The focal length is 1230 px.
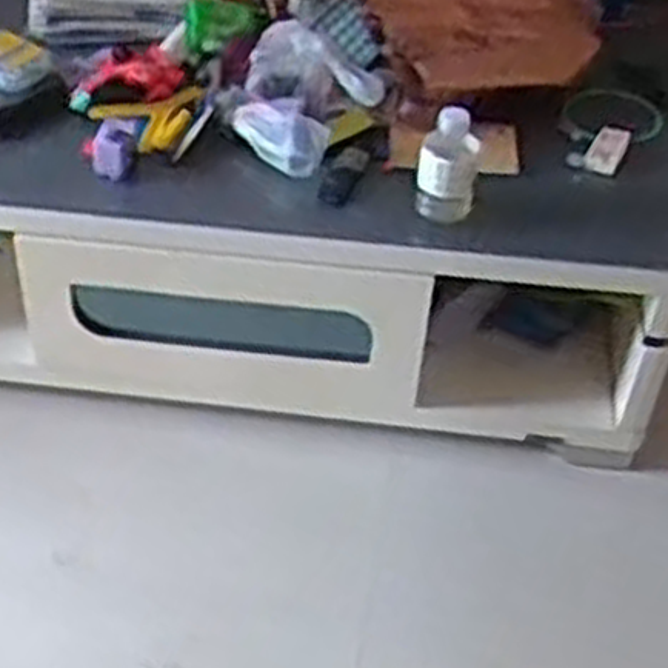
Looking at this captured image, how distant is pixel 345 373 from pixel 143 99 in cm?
49.9

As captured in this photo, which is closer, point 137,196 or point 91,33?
point 137,196

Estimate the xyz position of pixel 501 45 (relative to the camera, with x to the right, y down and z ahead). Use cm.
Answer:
(24.2, -42.1, 188.8)

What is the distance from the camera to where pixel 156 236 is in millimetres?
1675

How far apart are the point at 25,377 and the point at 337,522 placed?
21.34 inches

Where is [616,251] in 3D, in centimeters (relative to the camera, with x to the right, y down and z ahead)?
(38.4, -11.0, 174.5)

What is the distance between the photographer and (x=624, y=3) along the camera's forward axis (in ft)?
7.135

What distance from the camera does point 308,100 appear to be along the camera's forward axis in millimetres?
1819

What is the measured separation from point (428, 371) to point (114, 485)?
505mm

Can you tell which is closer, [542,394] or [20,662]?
[20,662]

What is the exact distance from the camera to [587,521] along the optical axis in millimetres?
1936

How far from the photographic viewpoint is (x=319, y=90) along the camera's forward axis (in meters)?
1.815

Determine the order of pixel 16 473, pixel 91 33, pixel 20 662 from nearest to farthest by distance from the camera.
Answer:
pixel 20 662 < pixel 16 473 < pixel 91 33

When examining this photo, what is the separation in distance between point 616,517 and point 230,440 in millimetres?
610

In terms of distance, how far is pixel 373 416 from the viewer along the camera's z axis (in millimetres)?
1883

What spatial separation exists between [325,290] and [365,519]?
39.7cm

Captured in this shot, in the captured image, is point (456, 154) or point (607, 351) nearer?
point (456, 154)

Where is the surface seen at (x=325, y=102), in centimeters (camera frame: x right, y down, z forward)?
(-1.5, -33.2, 182.1)

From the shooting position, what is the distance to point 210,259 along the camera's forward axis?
1708 millimetres

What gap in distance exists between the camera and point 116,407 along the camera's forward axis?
6.238 ft

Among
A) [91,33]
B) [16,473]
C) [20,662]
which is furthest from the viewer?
[91,33]

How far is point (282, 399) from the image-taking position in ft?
6.170

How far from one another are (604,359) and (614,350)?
0.021 m
